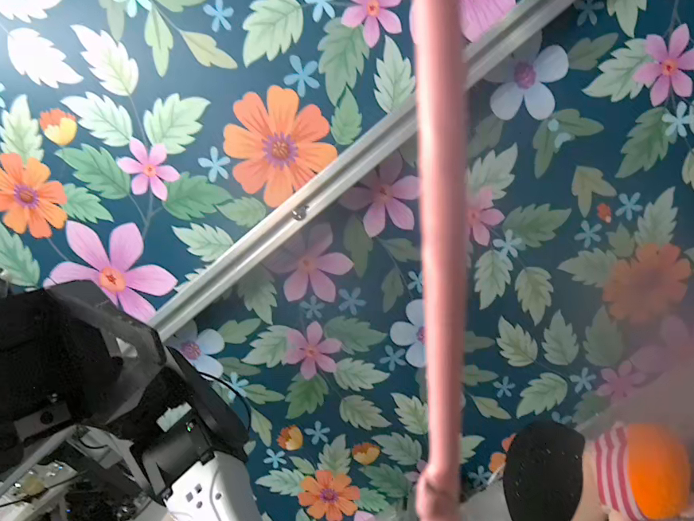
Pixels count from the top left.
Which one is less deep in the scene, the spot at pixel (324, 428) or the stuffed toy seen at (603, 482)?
the stuffed toy seen at (603, 482)

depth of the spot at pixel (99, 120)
65.1 cm

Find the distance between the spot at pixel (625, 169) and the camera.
56.6 cm

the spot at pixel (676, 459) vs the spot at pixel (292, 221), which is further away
the spot at pixel (292, 221)

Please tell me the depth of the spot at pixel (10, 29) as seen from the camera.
63.7 cm

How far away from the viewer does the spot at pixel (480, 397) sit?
69.2 cm

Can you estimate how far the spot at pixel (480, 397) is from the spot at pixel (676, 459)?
29.9 cm

